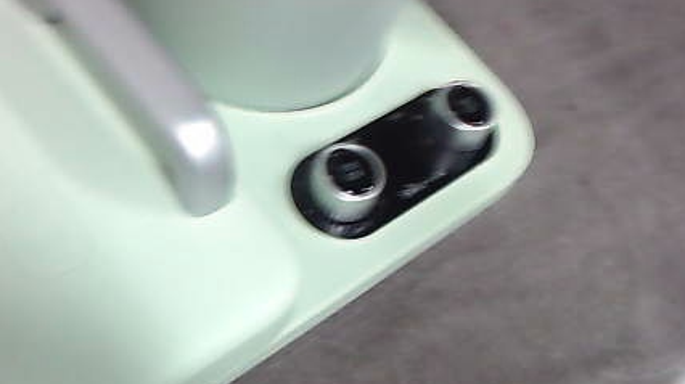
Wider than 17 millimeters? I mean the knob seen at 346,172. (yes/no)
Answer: yes
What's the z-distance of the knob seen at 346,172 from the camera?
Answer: Close to 341 millimeters.
